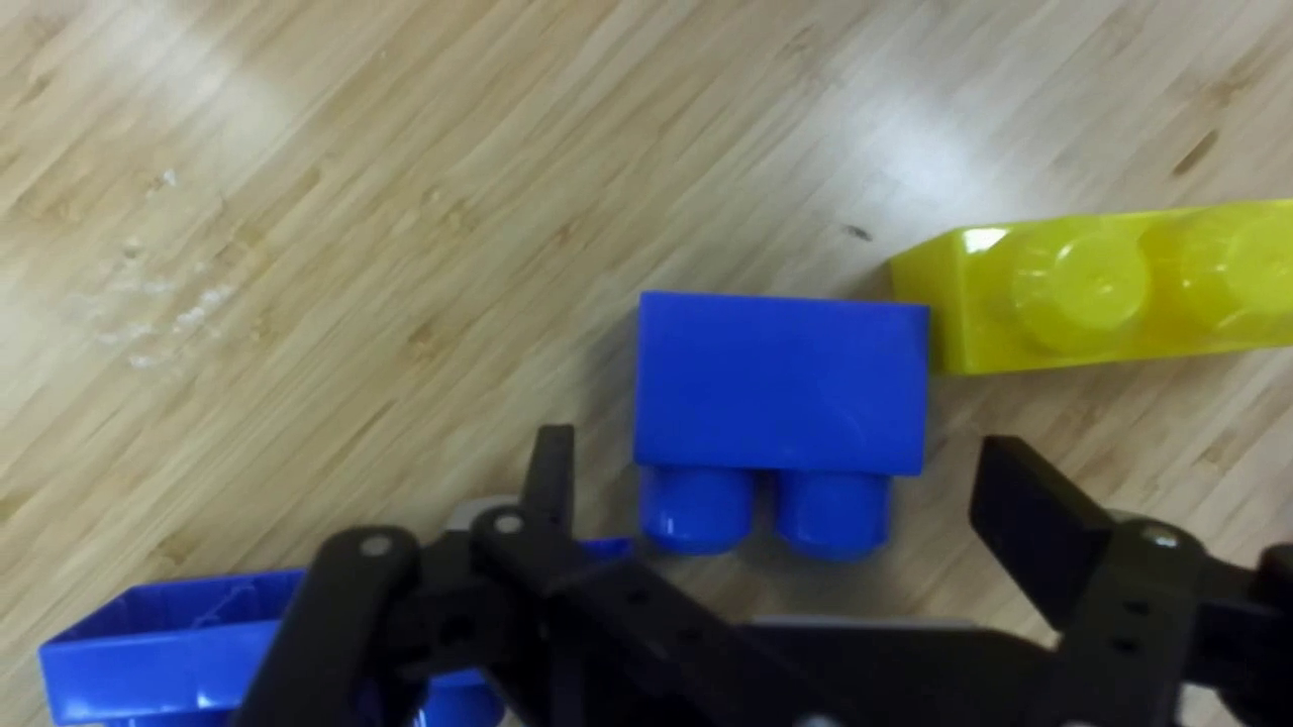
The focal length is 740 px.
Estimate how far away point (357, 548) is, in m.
0.10
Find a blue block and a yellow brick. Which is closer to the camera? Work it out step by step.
Blue block: pixel (779, 384), depth ≈ 16.0 cm
Yellow brick: pixel (1102, 289), depth ≈ 13.7 cm
Comparison: 13.7 < 16.0
Closer to the camera: yellow brick
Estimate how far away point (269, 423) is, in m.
0.19
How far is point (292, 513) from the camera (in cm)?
18.7
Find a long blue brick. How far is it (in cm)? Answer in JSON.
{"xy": [163, 646], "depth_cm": 14.9}
